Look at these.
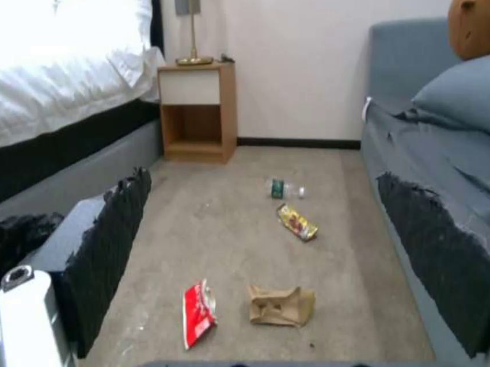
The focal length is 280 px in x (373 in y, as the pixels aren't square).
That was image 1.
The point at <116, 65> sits 1.3 meters from the camera.
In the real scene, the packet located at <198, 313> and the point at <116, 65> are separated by 1.0 meters, point to point.
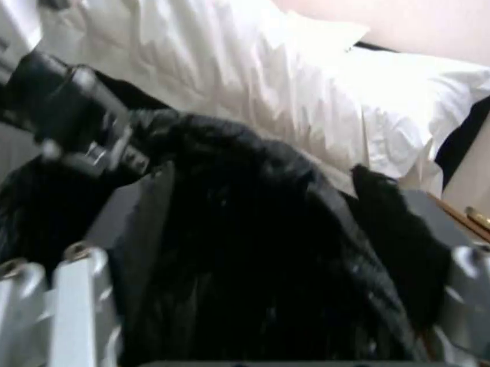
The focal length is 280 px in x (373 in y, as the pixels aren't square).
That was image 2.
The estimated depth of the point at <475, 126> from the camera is 1.1 meters.
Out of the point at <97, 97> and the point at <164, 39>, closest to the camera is the point at <97, 97>.
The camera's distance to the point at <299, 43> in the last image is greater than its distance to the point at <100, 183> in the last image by 0.4 meters.
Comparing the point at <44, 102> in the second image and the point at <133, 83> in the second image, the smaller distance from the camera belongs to the point at <44, 102> in the second image.
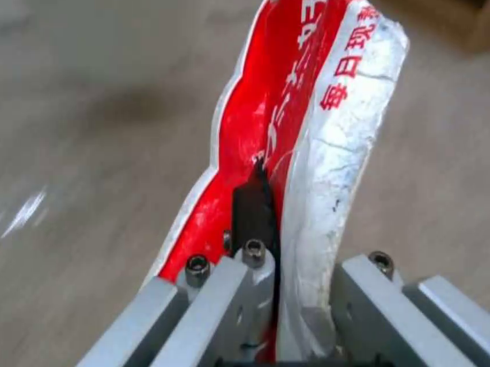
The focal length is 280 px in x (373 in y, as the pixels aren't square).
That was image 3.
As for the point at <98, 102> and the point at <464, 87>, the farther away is the point at <464, 87>.
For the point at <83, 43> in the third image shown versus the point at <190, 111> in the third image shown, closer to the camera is the point at <190, 111> in the third image shown.
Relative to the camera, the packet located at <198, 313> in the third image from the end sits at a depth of 0.7 meters.
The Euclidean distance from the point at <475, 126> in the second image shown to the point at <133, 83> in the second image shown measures 1.3 meters.
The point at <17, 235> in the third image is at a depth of 0.3 meters.
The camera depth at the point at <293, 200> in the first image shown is 1.3 meters.
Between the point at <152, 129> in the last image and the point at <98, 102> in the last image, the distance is 0.1 meters.
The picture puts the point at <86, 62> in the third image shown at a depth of 0.5 meters.
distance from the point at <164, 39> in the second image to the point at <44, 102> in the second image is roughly 0.4 meters
